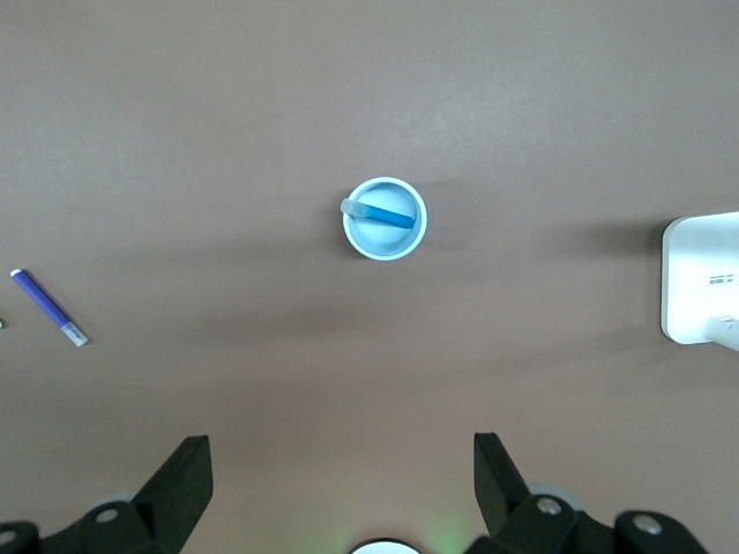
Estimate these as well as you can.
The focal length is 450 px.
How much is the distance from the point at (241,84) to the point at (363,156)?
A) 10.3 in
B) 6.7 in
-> B
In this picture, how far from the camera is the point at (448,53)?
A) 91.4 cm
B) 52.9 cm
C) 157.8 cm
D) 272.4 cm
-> B
